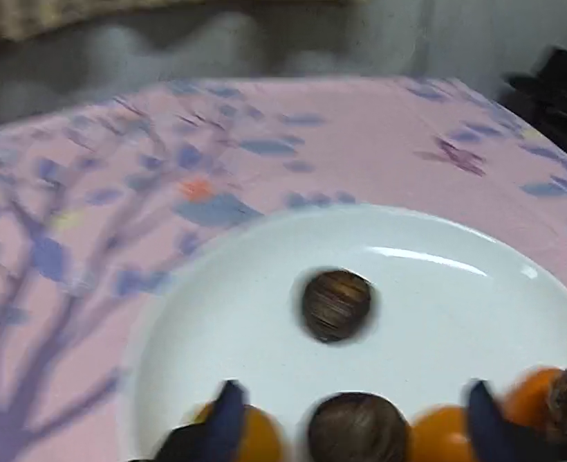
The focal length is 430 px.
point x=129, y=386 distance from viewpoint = 6.6 in
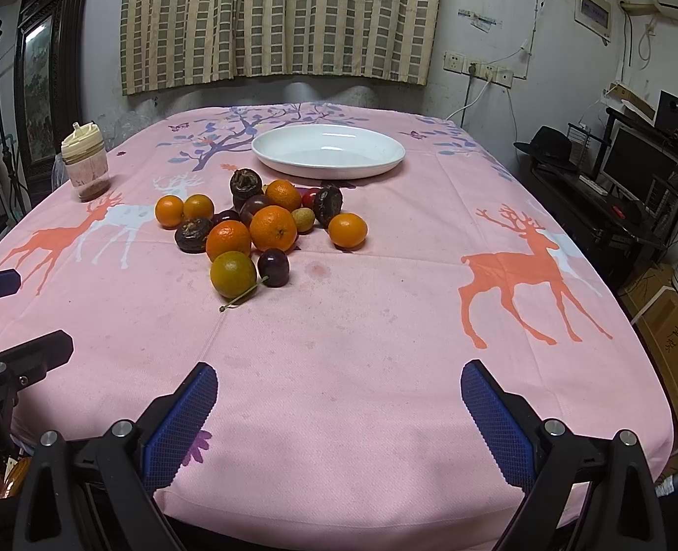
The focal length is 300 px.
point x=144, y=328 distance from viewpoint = 8.0 in
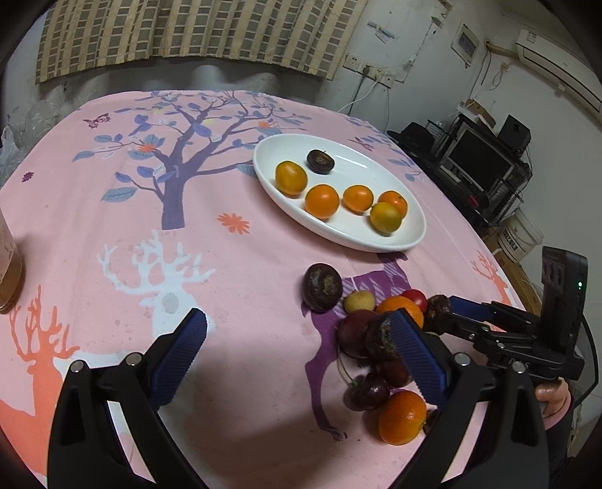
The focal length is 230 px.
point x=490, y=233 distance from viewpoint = 39.8 in
